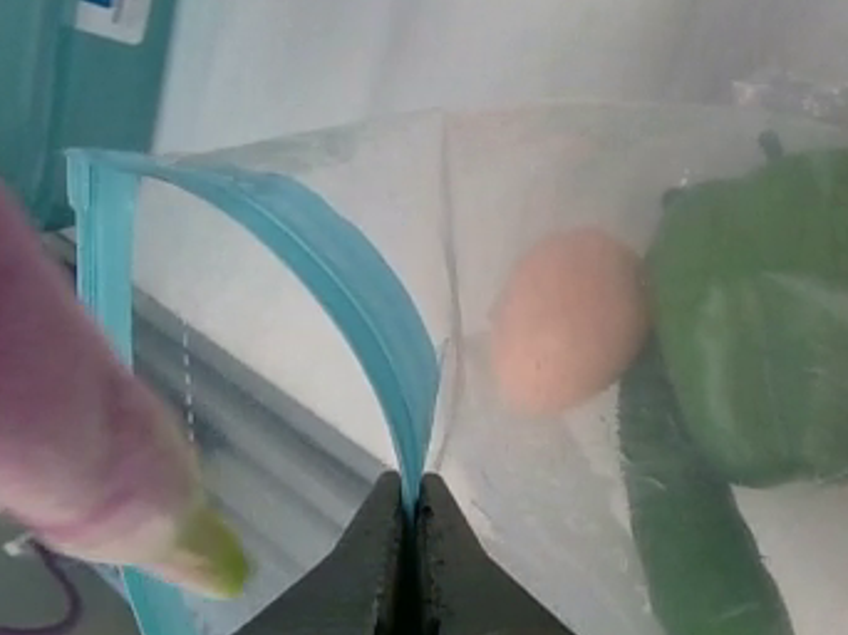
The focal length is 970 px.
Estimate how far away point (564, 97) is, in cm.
35.1
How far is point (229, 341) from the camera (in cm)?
46.2
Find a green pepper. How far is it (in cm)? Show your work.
Location: (789, 269)
Opposite edges: (789, 155), (789, 479)
Size in pixels = 479 - 155 = 324 px
True size ~ 11.1 cm
Depth = focal length * true size / size in pixels = 970 * 11.1 / 324 = 33.2 cm
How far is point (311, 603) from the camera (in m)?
0.11
